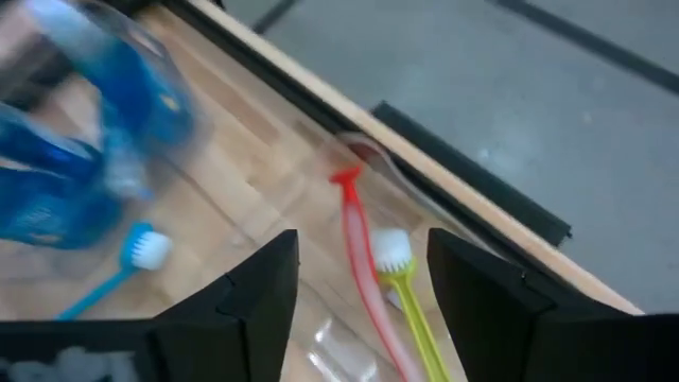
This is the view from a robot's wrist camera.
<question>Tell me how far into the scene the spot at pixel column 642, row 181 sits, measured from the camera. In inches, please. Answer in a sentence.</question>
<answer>The camera is 43.4 in from the spot at pixel column 642, row 181.</answer>
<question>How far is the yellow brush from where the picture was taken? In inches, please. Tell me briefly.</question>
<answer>11.0 in or so.</answer>
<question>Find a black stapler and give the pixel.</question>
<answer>I don't see the black stapler anywhere in the frame.</answer>
